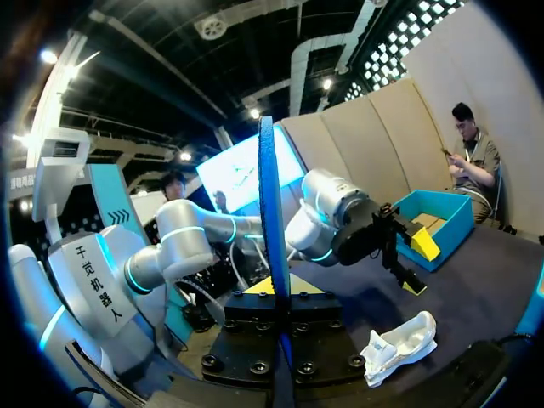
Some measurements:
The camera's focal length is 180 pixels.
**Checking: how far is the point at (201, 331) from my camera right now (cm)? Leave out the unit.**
189.5

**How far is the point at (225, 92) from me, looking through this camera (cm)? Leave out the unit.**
365.0

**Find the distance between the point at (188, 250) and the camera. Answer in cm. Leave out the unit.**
36.4

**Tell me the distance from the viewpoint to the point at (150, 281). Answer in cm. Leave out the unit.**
34.7

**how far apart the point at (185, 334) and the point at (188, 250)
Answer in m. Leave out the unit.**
2.475

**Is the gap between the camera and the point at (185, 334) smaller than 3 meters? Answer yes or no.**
Yes

